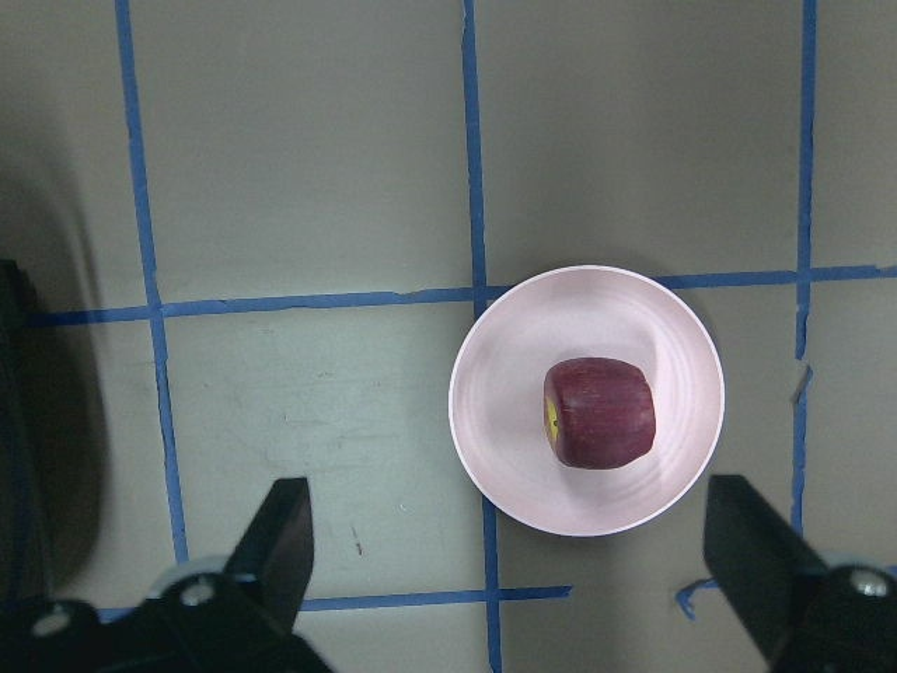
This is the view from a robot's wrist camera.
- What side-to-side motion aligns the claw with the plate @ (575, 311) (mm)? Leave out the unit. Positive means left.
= -65
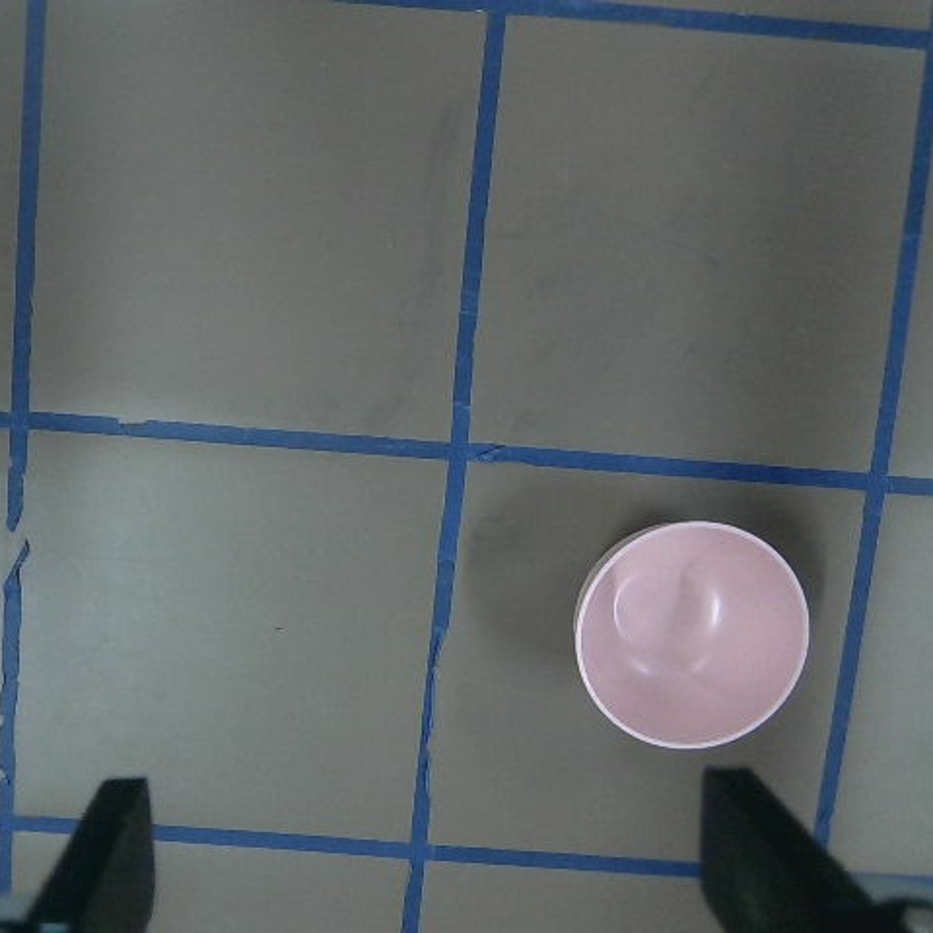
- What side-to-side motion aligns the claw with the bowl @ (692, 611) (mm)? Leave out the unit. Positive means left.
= -177
